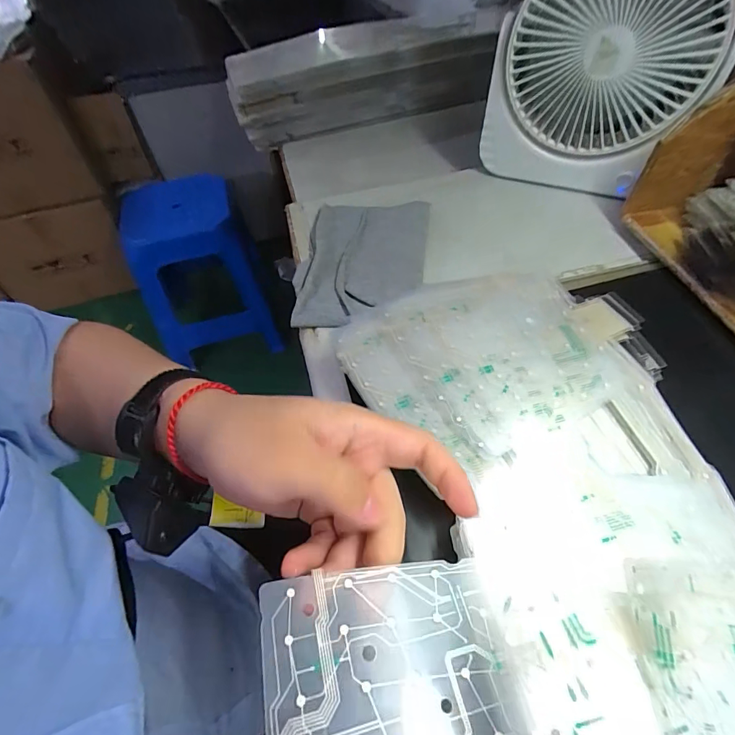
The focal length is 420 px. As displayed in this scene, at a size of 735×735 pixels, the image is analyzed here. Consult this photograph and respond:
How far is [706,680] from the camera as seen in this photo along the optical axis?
17.6 centimetres

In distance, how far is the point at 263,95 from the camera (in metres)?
0.524

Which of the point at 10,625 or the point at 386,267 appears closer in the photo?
the point at 10,625

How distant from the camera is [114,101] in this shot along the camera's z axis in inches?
45.58

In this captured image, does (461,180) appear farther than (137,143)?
No

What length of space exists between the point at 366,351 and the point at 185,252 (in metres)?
0.954

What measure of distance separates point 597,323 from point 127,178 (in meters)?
1.484

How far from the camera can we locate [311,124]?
578mm

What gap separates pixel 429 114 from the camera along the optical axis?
614mm

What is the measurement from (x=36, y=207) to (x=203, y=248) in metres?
0.671

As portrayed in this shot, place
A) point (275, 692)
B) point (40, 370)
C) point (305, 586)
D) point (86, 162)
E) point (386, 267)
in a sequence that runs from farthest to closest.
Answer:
point (86, 162) > point (386, 267) > point (40, 370) > point (305, 586) > point (275, 692)

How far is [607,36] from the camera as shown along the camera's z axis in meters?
0.361

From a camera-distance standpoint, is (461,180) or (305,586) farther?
(461,180)

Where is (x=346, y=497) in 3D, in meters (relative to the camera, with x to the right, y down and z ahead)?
(-0.009, 0.055, 0.177)

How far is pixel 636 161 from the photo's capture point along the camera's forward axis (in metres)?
0.417

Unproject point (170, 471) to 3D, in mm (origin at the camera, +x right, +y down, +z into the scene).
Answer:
(-120, 63, 256)

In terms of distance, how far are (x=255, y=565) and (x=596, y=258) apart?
0.475 metres

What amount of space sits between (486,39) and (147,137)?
1233 mm

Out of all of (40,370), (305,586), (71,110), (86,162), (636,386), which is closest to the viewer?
(305,586)

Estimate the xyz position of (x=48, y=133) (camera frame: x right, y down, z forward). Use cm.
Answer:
(-86.1, -63.0, 113.6)

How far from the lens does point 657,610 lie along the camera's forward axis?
0.612 feet

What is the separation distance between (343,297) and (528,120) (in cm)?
27.3

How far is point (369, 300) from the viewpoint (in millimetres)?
368
